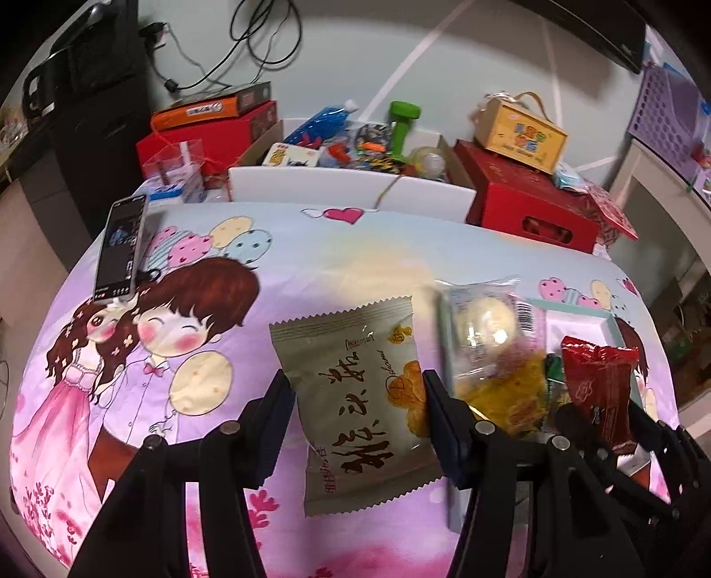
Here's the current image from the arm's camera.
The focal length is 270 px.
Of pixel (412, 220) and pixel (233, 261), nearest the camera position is pixel (233, 261).
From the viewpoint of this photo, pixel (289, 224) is 34.8 cm away.
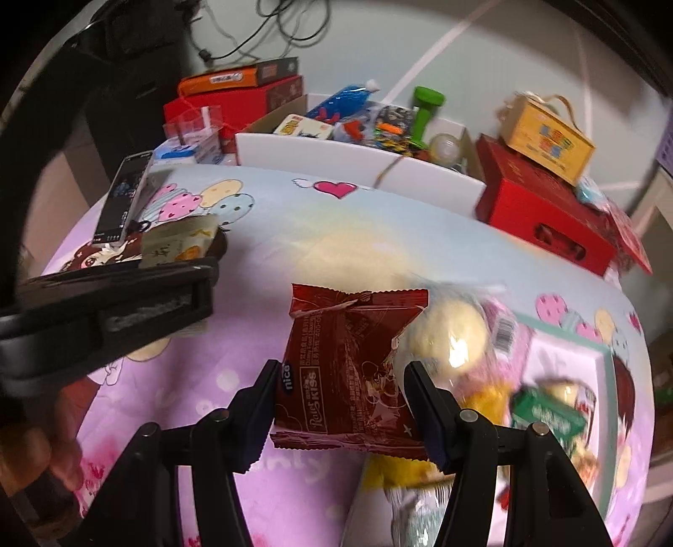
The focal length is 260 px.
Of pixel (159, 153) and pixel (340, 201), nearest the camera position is pixel (340, 201).
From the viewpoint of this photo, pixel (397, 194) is 36.6 cm away.
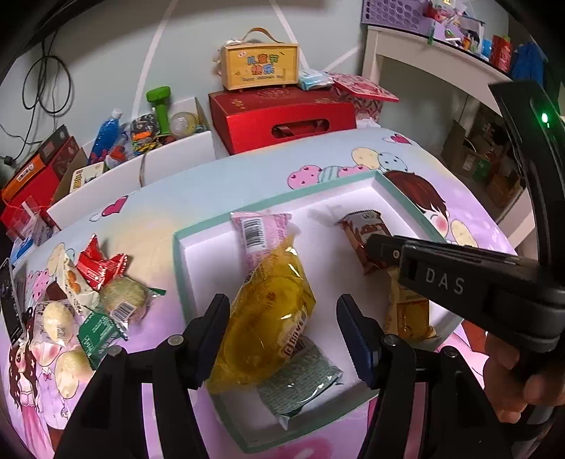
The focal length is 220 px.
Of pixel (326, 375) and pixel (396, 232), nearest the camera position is pixel (326, 375).
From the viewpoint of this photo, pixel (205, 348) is 7.4 cm away.
